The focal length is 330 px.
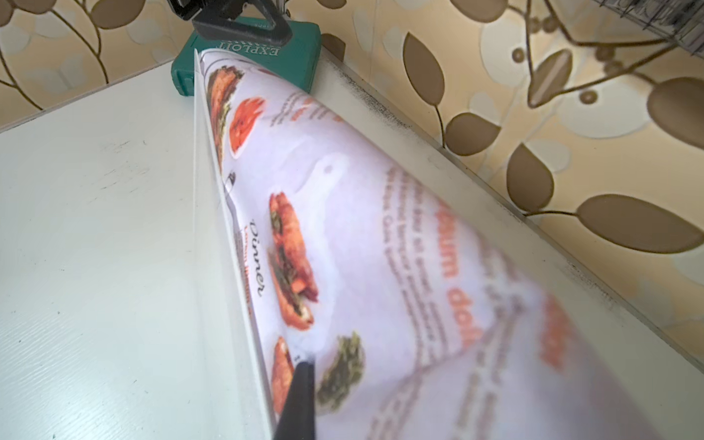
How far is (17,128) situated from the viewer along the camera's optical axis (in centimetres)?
49.4

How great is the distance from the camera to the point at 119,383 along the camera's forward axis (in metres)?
0.356

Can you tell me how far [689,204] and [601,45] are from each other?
189 mm

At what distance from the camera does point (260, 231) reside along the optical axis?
11.9cm

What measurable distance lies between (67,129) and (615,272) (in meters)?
0.858

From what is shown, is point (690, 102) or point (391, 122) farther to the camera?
point (391, 122)

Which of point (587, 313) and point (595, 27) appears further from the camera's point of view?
point (587, 313)

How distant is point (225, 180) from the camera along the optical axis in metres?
0.145

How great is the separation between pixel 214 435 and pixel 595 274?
50.3 cm

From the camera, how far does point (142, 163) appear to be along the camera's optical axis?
489mm

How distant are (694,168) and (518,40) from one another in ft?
0.694

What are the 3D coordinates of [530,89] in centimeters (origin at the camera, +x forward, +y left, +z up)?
(43.4, -21.8, 15.2)

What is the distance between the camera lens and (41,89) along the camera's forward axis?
548 mm

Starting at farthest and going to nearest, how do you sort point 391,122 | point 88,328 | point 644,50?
1. point 391,122
2. point 88,328
3. point 644,50

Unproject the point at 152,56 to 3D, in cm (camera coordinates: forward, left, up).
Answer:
(65.5, 43.9, 33.4)

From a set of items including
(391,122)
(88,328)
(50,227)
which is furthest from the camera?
(391,122)

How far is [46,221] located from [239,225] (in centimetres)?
49.3

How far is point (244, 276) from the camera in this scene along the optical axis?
0.419 feet

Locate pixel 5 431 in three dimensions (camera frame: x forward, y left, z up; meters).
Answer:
(0.322, 0.363, -0.206)

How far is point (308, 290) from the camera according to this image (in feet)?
0.322

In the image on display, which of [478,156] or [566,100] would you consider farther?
[478,156]

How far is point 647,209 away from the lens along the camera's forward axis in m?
0.434

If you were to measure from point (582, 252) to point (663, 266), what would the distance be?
0.078 metres
